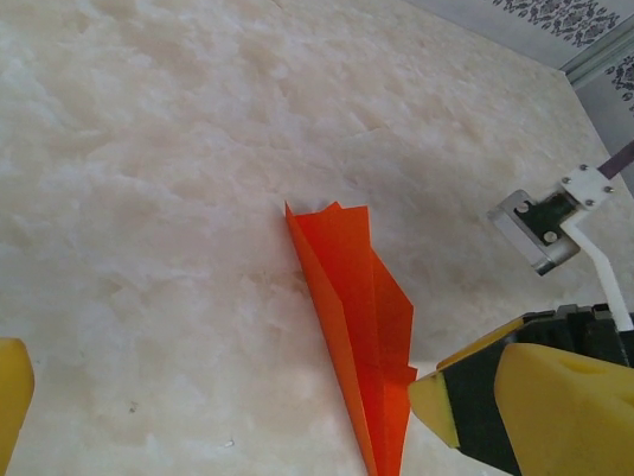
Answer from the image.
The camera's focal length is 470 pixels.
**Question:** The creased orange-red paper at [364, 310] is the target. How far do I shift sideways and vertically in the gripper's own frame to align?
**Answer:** The gripper should go 2.6in right and 5.1in down.

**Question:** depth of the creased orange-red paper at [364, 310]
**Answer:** The creased orange-red paper sits about 12.0in away.

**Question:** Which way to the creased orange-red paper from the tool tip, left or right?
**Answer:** Right for the creased orange-red paper.

